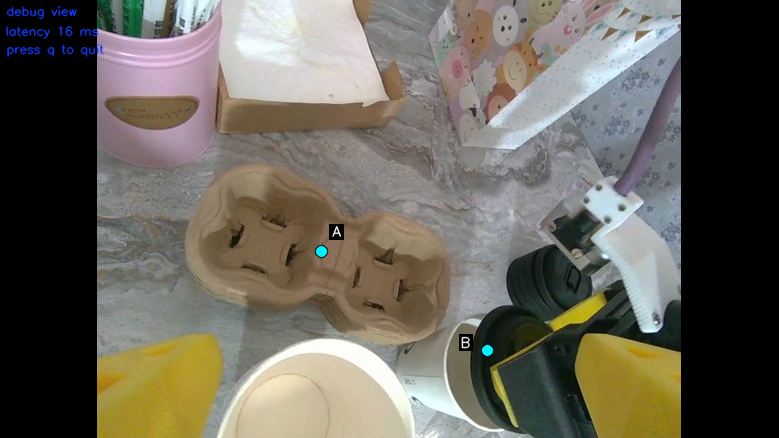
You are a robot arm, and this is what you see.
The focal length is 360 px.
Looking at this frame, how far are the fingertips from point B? Point B is 18.1 centimetres away.
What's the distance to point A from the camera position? About 28.6 centimetres.
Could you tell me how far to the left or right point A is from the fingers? For point A: 6.1 centimetres to the left.
